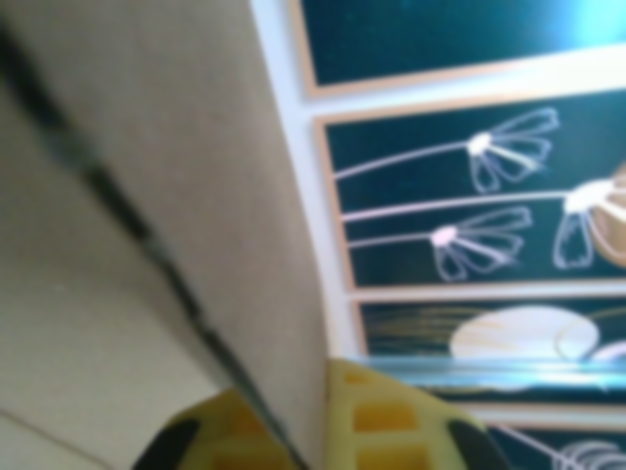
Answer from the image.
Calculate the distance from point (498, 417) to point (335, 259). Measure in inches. 18.4
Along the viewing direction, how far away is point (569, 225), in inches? 19.4
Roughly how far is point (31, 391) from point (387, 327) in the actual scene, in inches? 25.3
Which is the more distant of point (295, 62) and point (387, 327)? point (387, 327)
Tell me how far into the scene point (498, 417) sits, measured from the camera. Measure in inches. 28.7
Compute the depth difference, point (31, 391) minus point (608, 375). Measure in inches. -23.2
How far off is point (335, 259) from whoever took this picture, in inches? 23.1
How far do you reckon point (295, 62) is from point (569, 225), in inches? 15.7
